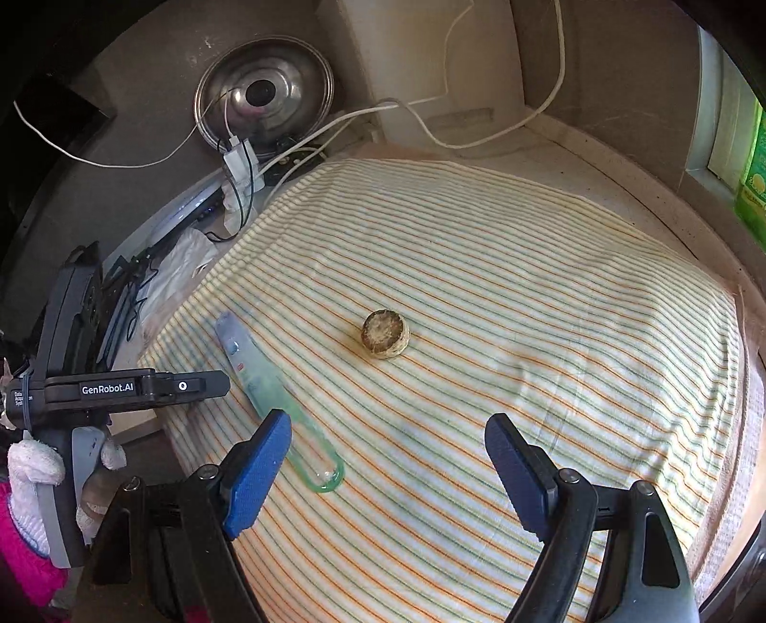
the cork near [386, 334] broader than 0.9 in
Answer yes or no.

Yes.

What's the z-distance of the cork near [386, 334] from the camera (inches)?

7.9 in.

